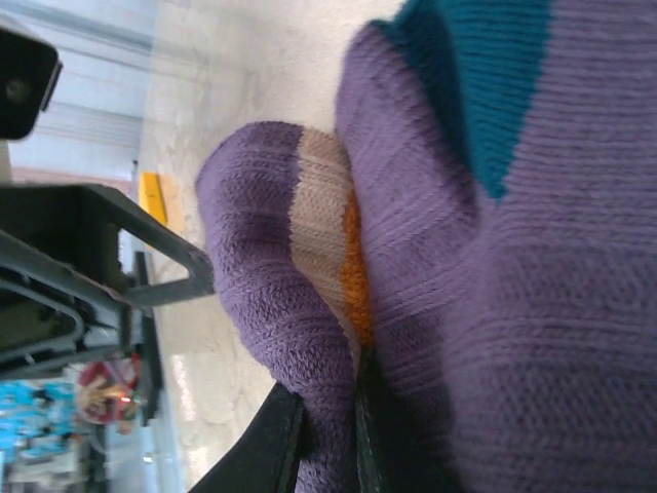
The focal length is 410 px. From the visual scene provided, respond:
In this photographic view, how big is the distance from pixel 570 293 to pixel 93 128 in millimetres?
668

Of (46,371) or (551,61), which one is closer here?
(551,61)

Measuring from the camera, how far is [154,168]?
0.445 metres

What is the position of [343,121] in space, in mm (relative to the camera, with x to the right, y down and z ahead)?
(4, -26, 85)

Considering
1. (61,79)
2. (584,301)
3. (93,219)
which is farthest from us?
(61,79)

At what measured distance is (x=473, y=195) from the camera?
2.49 inches

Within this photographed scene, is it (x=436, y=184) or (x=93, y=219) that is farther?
(x=93, y=219)

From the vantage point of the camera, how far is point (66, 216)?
0.598 ft

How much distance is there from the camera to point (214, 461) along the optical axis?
0.214 metres

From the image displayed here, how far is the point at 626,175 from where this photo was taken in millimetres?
51

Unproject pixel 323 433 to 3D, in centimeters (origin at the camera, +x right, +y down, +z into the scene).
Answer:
(0.0, 3.3, 7.1)

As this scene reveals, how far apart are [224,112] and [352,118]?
0.542 feet

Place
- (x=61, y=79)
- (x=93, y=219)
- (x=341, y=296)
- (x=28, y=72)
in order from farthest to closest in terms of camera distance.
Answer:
(x=61, y=79) > (x=93, y=219) > (x=28, y=72) > (x=341, y=296)

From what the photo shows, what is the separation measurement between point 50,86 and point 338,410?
173mm

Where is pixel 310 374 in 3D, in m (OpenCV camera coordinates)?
(-0.003, 0.023, 0.072)

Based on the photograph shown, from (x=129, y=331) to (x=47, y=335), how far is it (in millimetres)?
28

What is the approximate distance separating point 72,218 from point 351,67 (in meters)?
0.167

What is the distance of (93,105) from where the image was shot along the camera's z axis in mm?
563

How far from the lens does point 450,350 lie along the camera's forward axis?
0.228 ft

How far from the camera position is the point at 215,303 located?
225mm

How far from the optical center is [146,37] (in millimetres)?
535

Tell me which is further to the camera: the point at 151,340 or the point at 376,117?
the point at 151,340
